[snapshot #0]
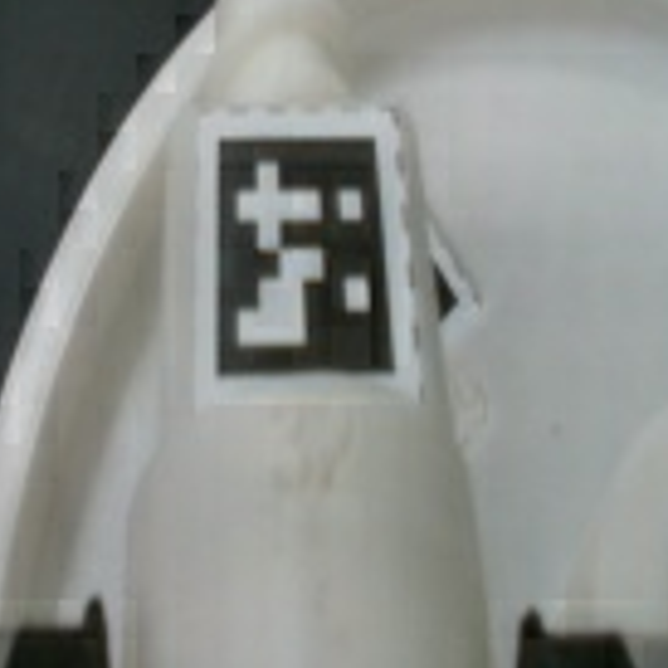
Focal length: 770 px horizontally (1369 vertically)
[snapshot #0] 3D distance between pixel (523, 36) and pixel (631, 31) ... 2.4 cm.
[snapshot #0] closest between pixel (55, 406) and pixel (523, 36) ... Pixel (55, 406).
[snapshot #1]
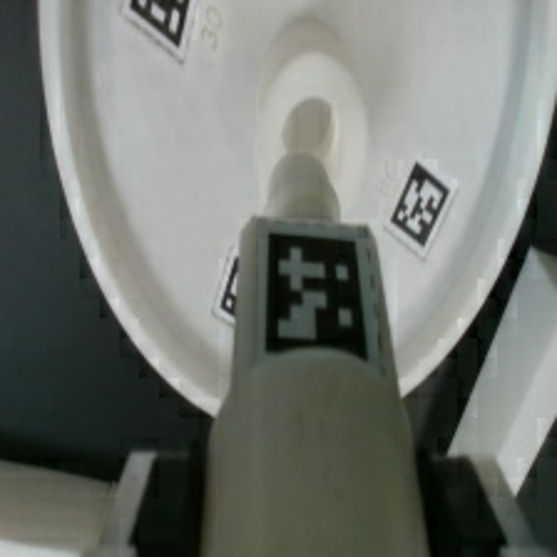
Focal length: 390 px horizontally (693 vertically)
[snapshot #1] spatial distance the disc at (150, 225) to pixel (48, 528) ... 12.7 cm.
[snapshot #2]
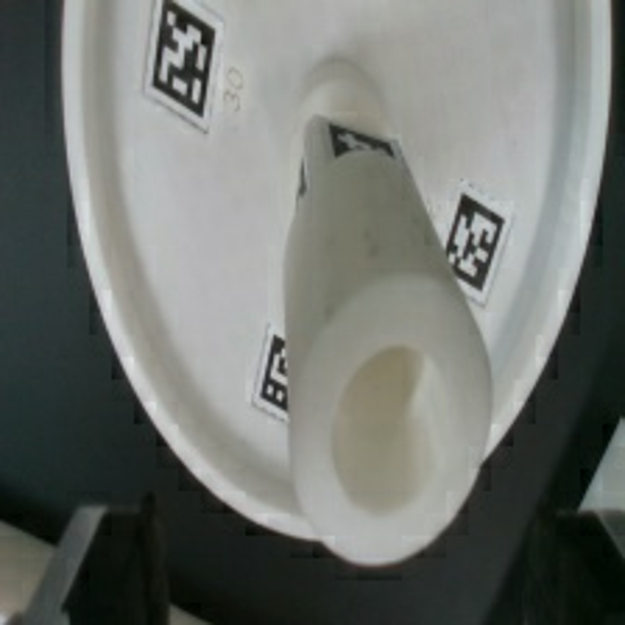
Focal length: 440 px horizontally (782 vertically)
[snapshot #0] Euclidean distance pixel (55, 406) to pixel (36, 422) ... 0.4 cm.
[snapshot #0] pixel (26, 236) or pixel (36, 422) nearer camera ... Pixel (36, 422).
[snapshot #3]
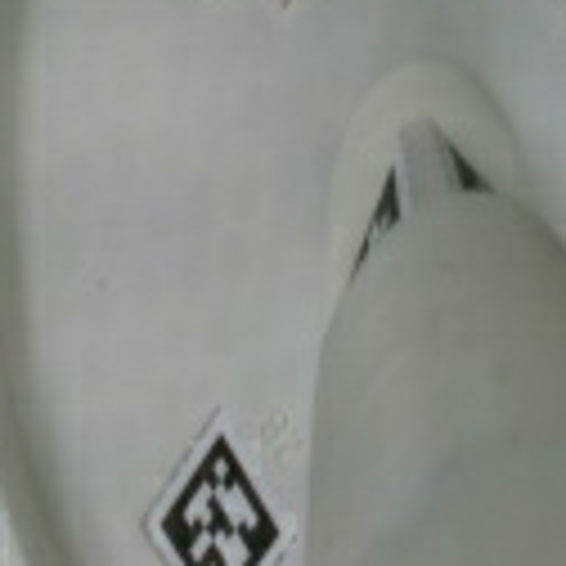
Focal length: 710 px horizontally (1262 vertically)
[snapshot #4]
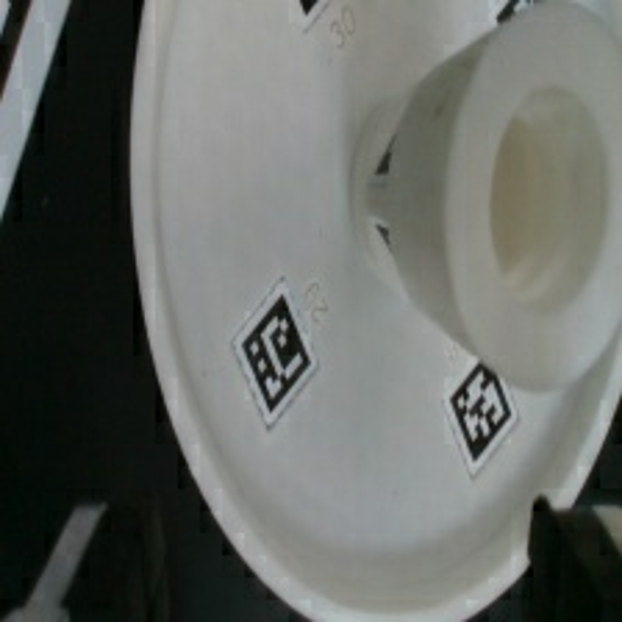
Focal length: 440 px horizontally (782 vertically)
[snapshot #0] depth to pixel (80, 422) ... 11.9 cm.
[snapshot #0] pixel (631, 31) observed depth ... 17.2 cm.
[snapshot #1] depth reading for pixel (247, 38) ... 16.2 cm.
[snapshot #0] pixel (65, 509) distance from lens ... 11.6 cm.
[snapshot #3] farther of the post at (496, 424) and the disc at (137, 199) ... The disc.
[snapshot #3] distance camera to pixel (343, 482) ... 7.3 cm.
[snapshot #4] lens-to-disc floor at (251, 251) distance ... 17.5 cm.
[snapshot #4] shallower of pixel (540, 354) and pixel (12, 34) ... Pixel (540, 354).
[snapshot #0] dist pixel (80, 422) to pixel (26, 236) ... 3.5 cm.
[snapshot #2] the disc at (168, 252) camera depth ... 18.9 cm.
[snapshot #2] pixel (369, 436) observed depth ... 10.8 cm.
